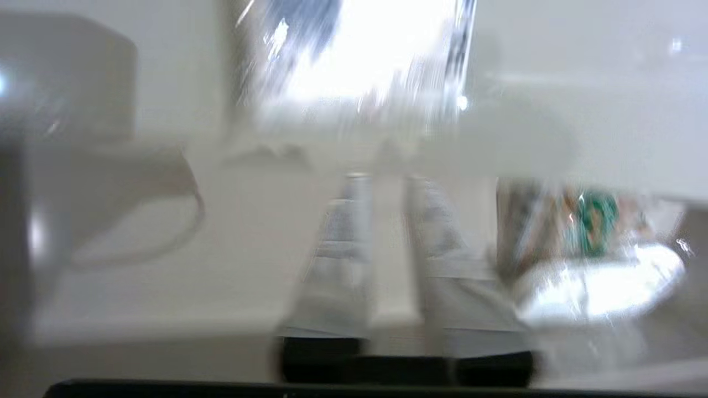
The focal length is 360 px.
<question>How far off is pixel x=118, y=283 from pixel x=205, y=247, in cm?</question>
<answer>9.5 centimetres</answer>
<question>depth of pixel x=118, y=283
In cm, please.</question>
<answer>38.0 centimetres</answer>
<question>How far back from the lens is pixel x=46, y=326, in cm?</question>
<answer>37.0 centimetres</answer>
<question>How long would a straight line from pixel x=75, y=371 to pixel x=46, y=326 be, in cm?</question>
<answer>5.6 centimetres</answer>
